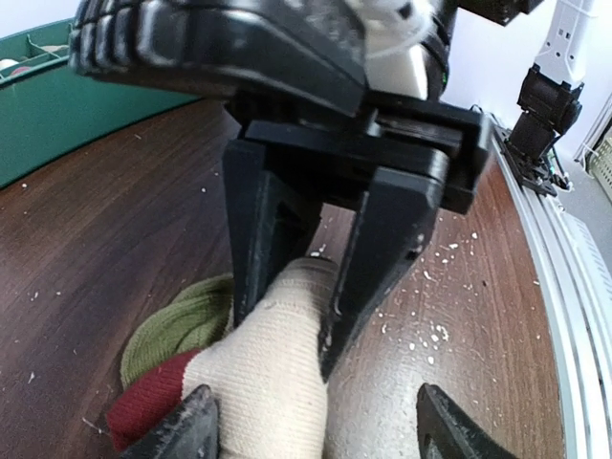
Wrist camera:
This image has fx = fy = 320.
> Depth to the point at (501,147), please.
around 16.6 inches
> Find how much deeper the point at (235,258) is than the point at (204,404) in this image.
around 1.3 inches
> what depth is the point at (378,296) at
around 3.9 inches
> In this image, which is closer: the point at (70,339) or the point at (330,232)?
the point at (70,339)
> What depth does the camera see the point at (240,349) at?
around 3.8 inches
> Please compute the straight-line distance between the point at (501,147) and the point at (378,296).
around 17.6 inches
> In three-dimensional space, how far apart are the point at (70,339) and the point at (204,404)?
around 3.7 inches
